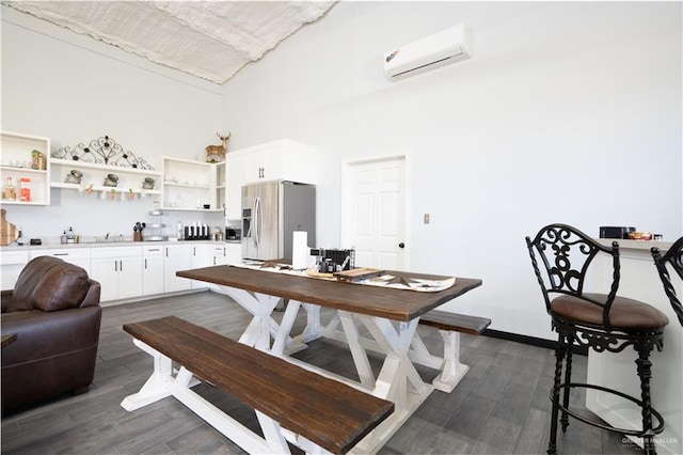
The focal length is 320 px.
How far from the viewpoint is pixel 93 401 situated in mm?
2051

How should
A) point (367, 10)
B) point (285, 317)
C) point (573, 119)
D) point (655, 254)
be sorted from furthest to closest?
point (367, 10), point (573, 119), point (285, 317), point (655, 254)

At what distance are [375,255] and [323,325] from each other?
1.12m

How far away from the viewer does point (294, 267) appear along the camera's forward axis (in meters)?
2.45

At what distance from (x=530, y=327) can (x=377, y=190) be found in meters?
2.27

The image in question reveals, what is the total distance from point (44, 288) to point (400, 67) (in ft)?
12.3

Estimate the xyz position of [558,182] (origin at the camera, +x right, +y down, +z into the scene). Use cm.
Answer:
(196, -41, 290)

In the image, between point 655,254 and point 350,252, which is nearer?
point 655,254

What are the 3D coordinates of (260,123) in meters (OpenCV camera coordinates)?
(-1.42, -1.84, 5.66)

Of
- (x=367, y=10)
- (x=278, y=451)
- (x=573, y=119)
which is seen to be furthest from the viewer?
(x=367, y=10)

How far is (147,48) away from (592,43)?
6012 mm

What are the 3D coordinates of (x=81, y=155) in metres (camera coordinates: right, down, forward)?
(-3.87, -1.07, 4.79)

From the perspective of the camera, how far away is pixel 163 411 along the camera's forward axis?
1.95 m

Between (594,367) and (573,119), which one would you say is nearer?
(594,367)

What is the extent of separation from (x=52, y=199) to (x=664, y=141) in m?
6.88

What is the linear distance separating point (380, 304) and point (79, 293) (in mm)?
2002

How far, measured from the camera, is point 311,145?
15.8 feet

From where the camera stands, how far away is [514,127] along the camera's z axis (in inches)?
123

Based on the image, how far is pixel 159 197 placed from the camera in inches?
216

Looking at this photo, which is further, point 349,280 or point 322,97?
point 322,97

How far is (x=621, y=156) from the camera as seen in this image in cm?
263

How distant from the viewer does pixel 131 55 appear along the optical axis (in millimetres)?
5270

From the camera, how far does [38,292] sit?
81.7 inches
